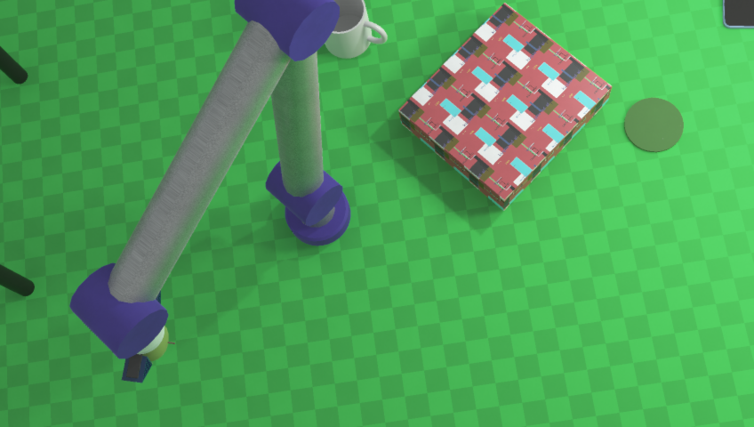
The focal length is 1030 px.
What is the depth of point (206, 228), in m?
1.675
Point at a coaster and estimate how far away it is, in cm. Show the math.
Location: (653, 124)
Endpoints: (624, 124), (683, 124)
Span in the image = 683 − 624 = 59 px
Real span ≈ 9.2 cm
Distance from the camera = focal length × real span / span in the image = 1030 × 9.2 / 59 = 160.6 cm
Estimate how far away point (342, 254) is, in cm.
163.8
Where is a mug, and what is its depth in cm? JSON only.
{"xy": [355, 36], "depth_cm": 167.2}
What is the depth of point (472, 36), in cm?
165.9
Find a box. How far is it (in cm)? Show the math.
Location: (504, 105)
Endpoints: (448, 163), (559, 45)
Span in the image = √((559 − 448)² + (163 − 45)²) = 162 px
Real span ≈ 25.9 cm
Distance from the camera = focal length × real span / span in the image = 1030 × 25.9 / 162 = 164.7 cm
